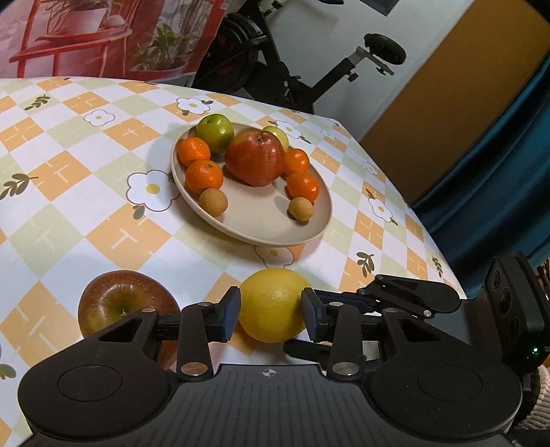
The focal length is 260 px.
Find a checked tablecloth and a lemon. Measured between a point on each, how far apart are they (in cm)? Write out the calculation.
Checked tablecloth: pixel (103, 206), depth: about 19.5 cm
Lemon: pixel (273, 305), depth: about 15.1 cm
Difference in the image plane: about 16.5 cm
Depth difference = 19.5 - 15.1 = 4.4 cm
Straight-line distance = sqrt(difference in the image plane^2 + depth difference^2) = sqrt(16.5^2 + 4.4^2) = 17.1 cm
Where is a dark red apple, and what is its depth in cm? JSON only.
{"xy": [125, 303], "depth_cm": 11.4}
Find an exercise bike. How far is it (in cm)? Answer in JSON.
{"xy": [273, 79], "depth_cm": 110.5}
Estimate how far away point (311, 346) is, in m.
0.170
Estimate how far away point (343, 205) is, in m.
0.371
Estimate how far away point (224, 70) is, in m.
1.147
